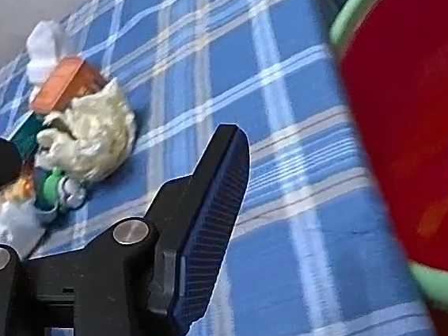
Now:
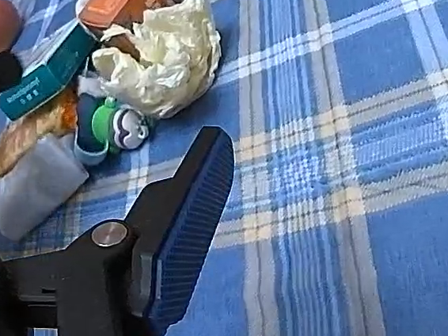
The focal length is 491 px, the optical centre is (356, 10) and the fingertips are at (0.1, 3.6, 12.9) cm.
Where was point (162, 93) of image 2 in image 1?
[88, 161]
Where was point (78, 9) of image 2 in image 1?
[31, 101]
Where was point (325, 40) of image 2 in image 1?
[207, 112]
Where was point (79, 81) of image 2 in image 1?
[35, 157]
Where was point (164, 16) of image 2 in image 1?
[87, 102]
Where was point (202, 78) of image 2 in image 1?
[122, 148]
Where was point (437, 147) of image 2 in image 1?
[273, 188]
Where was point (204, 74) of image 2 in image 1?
[123, 145]
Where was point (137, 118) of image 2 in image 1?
[76, 183]
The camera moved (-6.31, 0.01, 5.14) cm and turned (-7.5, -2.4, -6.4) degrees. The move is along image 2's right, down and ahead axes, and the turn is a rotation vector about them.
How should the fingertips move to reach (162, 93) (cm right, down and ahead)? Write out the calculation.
Same point in image 1: (88, 161)
Lens distortion: too large to triangulate
Depth ~ 20.1 cm
Right of the camera ~ -8.5 cm
Down from the camera ~ 3.6 cm
Offset = (right, down, depth) - fingertips = (-8.5, 3.6, 20.1) - (0.1, 3.6, 12.9) = (-8.6, 0.0, 7.2) cm
Between the fingers? no
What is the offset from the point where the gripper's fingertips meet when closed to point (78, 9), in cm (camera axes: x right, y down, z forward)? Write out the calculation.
Same point in image 1: (31, 101)
Lens distortion: too large to triangulate
Depth ~ 27.2 cm
Right of the camera ~ -17.4 cm
Down from the camera ~ -0.1 cm
Offset = (right, down, depth) - fingertips = (-17.4, -0.1, 27.2) - (0.1, 3.6, 12.9) = (-17.5, -3.7, 14.3) cm
Between the fingers? no
